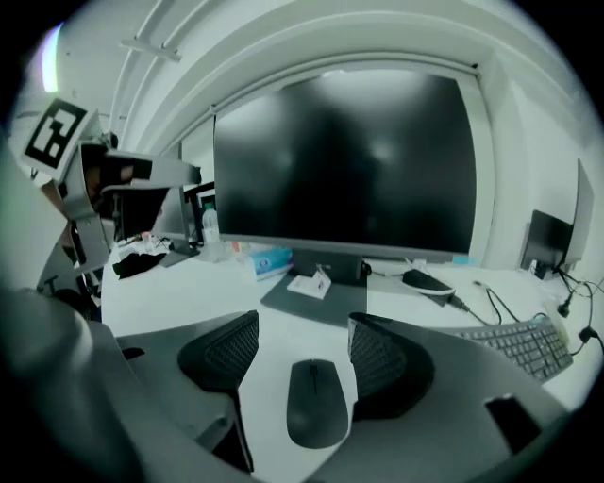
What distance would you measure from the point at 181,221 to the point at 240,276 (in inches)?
10.53

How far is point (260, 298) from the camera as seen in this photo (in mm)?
298

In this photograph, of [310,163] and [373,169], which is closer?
[373,169]

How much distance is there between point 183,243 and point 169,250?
0.230 m

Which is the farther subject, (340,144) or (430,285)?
(430,285)

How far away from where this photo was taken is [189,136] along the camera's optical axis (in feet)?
3.106

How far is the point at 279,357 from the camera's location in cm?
16.9

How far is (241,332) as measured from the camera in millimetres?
69

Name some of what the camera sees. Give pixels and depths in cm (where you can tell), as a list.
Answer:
- flat black plastic computer mouse (316, 401)
- white desk (179, 284): 34.0 cm

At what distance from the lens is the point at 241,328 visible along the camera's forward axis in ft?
0.226

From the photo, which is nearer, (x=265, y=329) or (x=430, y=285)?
(x=265, y=329)

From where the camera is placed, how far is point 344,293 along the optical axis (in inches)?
11.25

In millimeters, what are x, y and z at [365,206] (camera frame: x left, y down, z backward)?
(-95, -54, -201)

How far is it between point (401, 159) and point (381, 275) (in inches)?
11.53

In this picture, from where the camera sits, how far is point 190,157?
1.004 m

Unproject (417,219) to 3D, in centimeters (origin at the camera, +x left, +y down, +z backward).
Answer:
(-16.8, -3.3, -17.5)

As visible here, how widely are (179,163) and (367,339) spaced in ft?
0.703

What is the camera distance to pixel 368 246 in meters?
0.212
